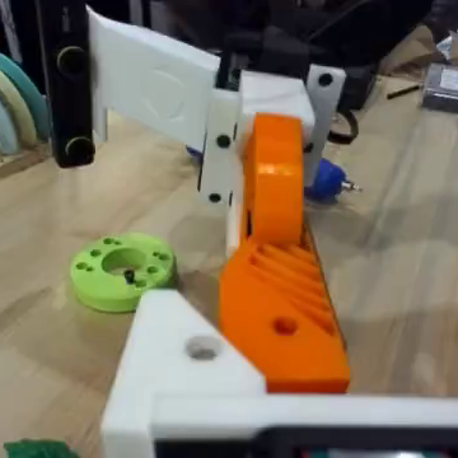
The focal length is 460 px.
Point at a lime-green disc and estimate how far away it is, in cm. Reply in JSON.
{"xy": [122, 266], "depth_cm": 42.5}
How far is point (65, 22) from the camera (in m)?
0.281
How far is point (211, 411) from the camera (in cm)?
10.9
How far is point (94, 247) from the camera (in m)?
0.417
